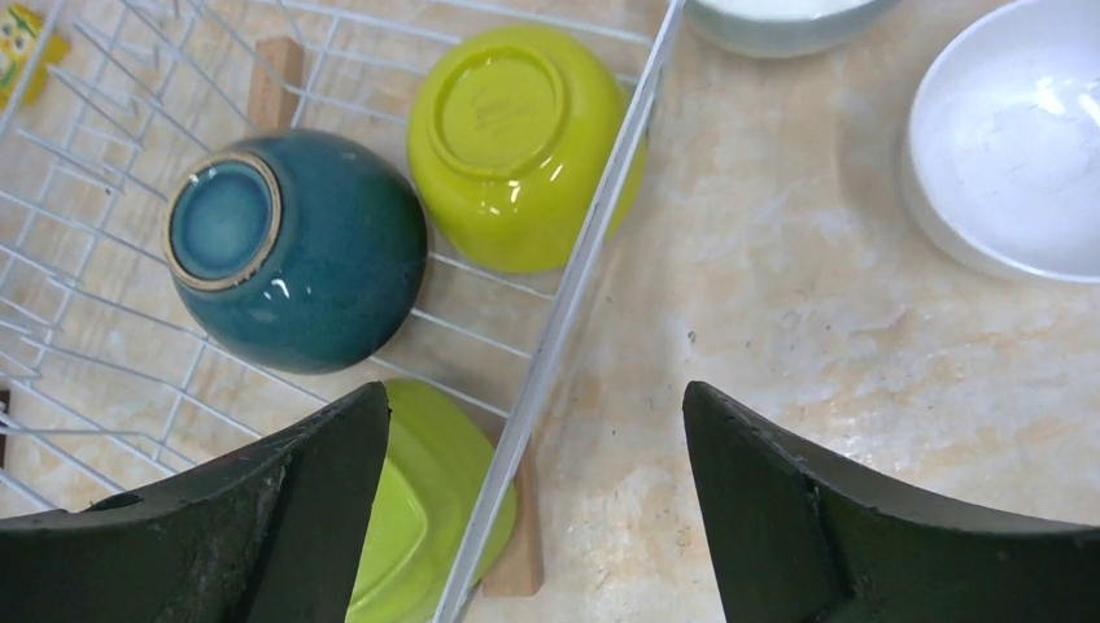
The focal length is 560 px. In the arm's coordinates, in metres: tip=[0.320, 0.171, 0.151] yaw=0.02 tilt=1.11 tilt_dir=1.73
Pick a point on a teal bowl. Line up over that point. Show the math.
Teal bowl: pixel (296, 227)
Spot straight below the gripper: (613, 415)
Offset right in the picture ≈ -0.115 m
Offset up in the picture ≈ 0.072 m
Picture right, in the arm's axes = (cos(yaw), sin(yaw)) = (cos(0.02), sin(0.02)) = (1.000, 0.020)
Picture up, in the arm's axes = (-sin(yaw), cos(yaw)) = (-0.020, 1.000)
Move = offset right × picture right + offset up × picture up = -0.115 × (1.000, 0.020) + 0.072 × (-0.020, 1.000) = (-0.116, 0.070) m
Goal = tip + move = (0.320, 0.171) + (-0.116, 0.070) = (0.204, 0.241) m
Length of the move = √((-0.116)² + 0.070²) = 0.135 m
Lined up before moving (within 0.02 m)? 0.135 ≥ 0.02, so no
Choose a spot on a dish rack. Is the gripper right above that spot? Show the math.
Dish rack: pixel (135, 403)
Spot straight below the gripper: (613, 415)
Offset right in the picture ≈ -0.300 m
Offset up in the picture ≈ 0.009 m
Picture right, in the arm's axes = (cos(yaw), sin(yaw)) = (cos(0.02), sin(0.02)) = (1.000, 0.020)
Picture up, in the arm's axes = (-sin(yaw), cos(yaw)) = (-0.020, 1.000)
Move = offset right × picture right + offset up × picture up = -0.300 × (1.000, 0.020) + 0.009 × (-0.020, 1.000) = (-0.300, 0.003) m
Goal = tip + move = (0.320, 0.171) + (-0.300, 0.003) = (0.020, 0.174) m
Length of the move = √((-0.300)² + 0.003²) = 0.300 m
Lined up (within 0.02 m)? 0.300 ≥ 0.02, so no
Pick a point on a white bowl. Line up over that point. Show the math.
White bowl: pixel (1002, 149)
Spot straight below the gripper: (613, 415)
Offset right in the picture ≈ 0.174 m
Offset up in the picture ≈ 0.111 m
Picture right, in the arm's axes = (cos(yaw), sin(yaw)) = (cos(0.02), sin(0.02)) = (1.000, 0.020)
Picture up, in the arm's axes = (-sin(yaw), cos(yaw)) = (-0.020, 1.000)
Move = offset right × picture right + offset up × picture up = 0.174 × (1.000, 0.020) + 0.111 × (-0.020, 1.000) = (0.172, 0.114) m
Goal = tip + move = (0.320, 0.171) + (0.172, 0.114) = (0.492, 0.285) m
Length of the move = √(0.172² + 0.114²) = 0.206 m
Lined up before moving (within 0.02 m)? 0.206 ≥ 0.02, so no
